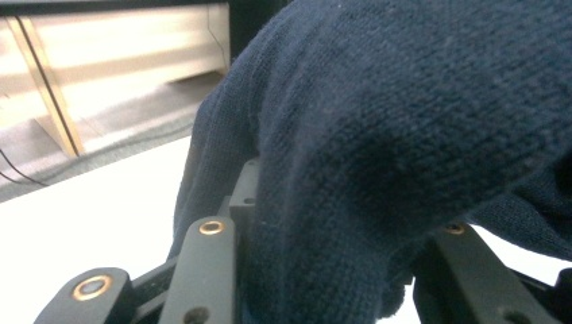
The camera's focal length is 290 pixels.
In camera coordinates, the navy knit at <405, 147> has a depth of 5.1 centimetres.
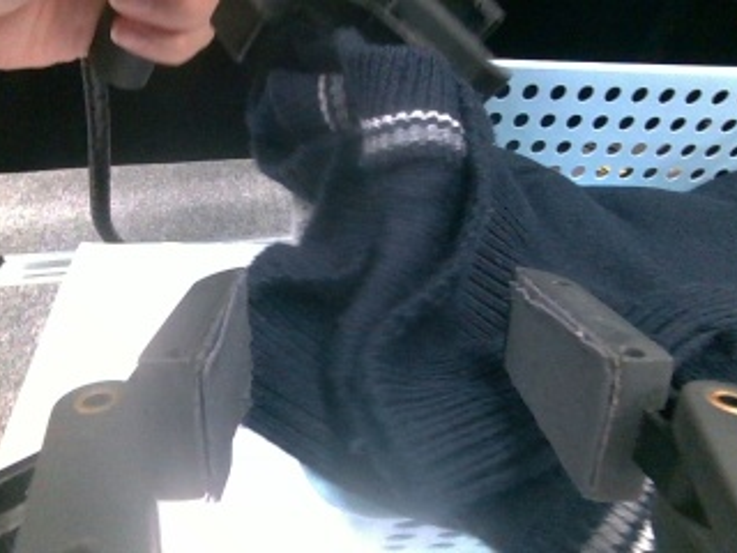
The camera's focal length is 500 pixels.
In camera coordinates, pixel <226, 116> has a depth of 112.5 centimetres.
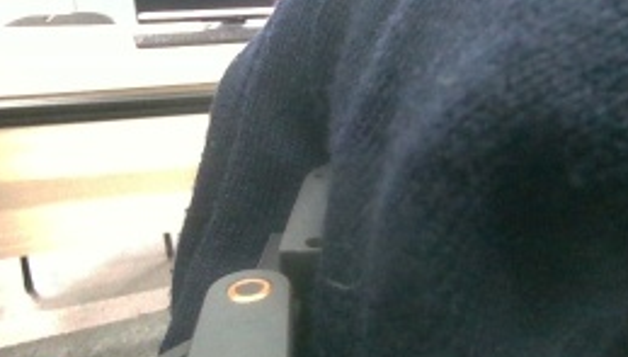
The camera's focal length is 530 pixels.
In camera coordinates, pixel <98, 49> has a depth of 142.6 centimetres.
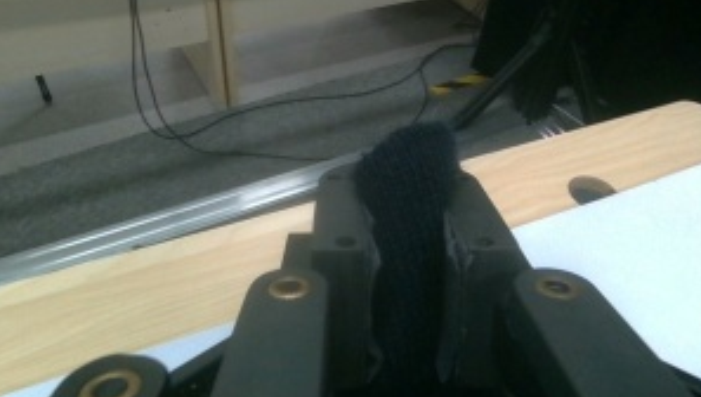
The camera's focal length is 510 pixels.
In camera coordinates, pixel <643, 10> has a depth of 130.8 centimetres.
